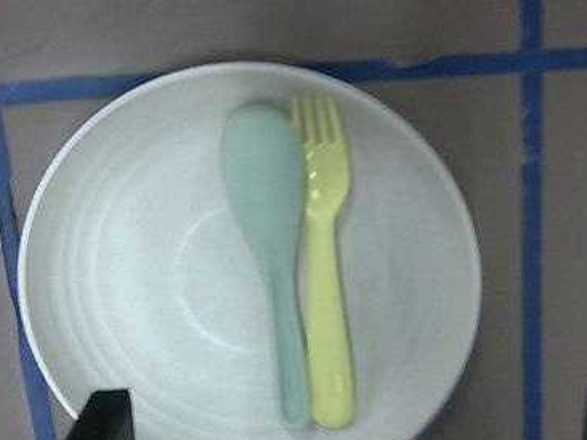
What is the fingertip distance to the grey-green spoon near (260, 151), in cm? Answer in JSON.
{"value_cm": 17.9}

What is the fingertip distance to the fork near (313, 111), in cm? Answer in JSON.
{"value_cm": 18.1}

